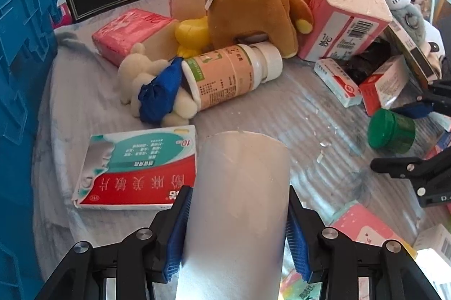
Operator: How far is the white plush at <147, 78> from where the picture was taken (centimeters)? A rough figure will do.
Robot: roughly 20 cm
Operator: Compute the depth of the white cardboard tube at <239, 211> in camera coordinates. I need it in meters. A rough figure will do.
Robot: roughly 0.08 m
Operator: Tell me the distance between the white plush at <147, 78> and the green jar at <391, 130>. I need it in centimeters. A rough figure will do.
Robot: roughly 24 cm
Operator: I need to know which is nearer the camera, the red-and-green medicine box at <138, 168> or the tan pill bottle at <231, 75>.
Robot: the red-and-green medicine box
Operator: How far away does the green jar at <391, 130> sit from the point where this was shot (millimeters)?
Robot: roughly 177 mm
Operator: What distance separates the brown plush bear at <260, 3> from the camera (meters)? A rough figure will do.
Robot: roughly 0.19 m
